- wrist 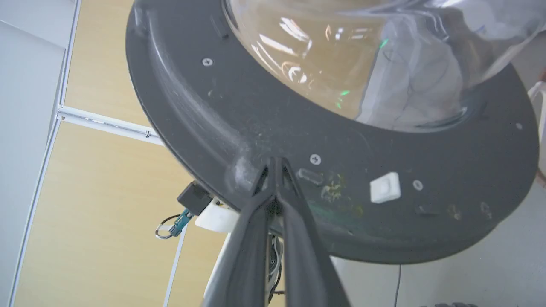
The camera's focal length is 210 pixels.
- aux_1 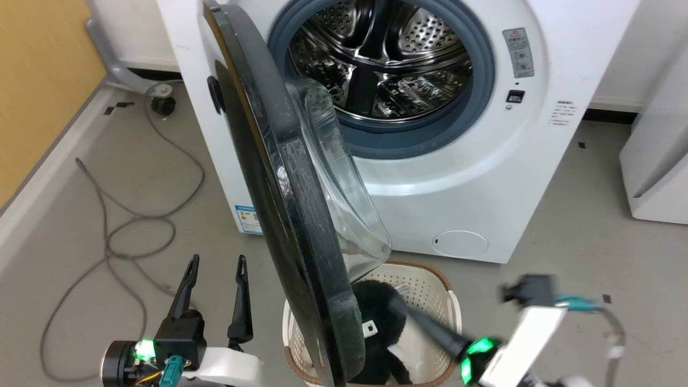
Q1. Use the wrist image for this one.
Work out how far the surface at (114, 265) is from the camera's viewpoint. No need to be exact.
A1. ~861 mm.

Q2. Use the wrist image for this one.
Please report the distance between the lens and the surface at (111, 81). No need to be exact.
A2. ~1097 mm.

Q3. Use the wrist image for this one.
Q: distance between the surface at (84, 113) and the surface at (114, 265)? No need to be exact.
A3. ~794 mm.

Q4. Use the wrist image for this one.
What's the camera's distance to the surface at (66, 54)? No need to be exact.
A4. ~1035 mm.

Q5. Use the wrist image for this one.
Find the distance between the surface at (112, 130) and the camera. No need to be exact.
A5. ~1102 mm.

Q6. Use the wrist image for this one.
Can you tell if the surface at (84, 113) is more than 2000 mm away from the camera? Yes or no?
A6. No.

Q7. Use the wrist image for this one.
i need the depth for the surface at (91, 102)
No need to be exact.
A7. ~1092 mm.

